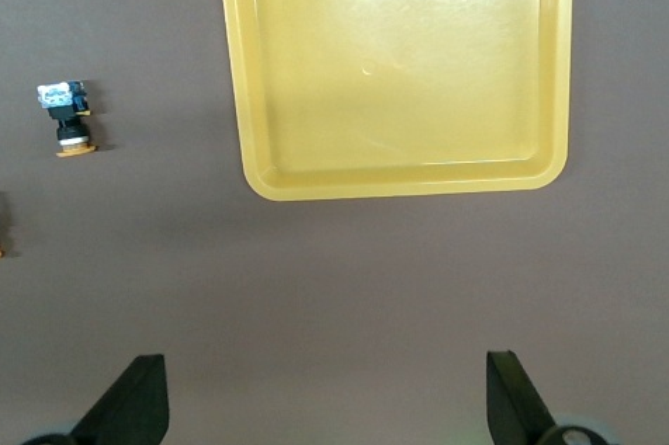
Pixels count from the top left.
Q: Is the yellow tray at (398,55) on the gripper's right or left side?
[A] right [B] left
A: A
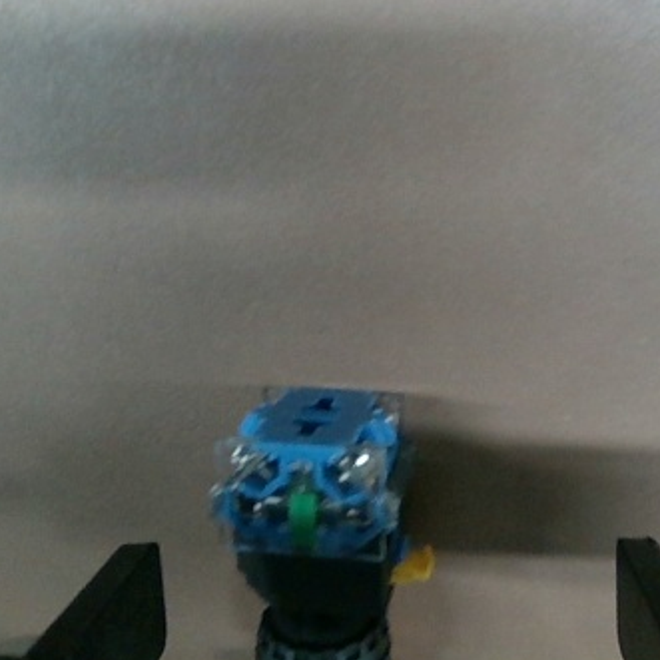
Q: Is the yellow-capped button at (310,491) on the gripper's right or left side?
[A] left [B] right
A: A
